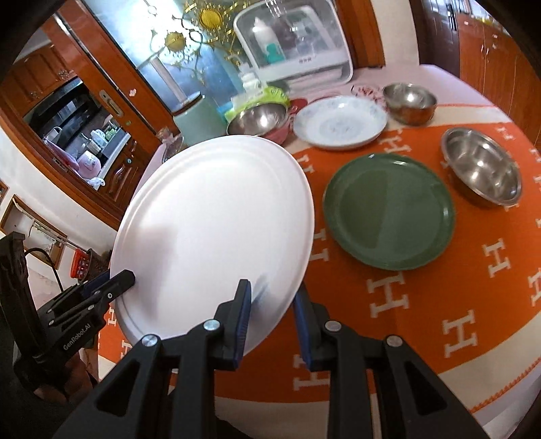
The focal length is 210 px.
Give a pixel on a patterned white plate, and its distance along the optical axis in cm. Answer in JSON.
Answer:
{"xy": [339, 122], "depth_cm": 34.4}

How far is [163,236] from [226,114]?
14.73 inches

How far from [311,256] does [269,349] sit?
122 mm

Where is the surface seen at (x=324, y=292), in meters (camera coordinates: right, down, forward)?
(0.059, 0.068, 0.220)

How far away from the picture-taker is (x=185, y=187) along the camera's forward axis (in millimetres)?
201

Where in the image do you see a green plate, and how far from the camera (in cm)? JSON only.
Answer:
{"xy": [388, 209], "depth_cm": 23.0}

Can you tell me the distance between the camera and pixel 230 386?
0.198m

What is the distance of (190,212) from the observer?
0.187 metres

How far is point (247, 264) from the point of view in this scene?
0.464 feet

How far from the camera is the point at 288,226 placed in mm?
128

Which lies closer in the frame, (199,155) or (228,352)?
(228,352)

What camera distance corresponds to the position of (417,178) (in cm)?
22.6

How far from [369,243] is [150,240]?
0.245 metres

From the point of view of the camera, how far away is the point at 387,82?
38.4 cm

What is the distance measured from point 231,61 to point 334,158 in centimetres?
51.5

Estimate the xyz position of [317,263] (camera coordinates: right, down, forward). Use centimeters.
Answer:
(5.5, 3.7, 24.0)

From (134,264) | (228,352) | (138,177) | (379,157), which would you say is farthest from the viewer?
(138,177)

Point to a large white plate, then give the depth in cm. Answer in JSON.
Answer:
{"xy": [216, 230], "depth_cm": 16.6}

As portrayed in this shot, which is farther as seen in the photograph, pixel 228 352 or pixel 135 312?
pixel 135 312

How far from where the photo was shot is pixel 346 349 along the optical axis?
62 millimetres
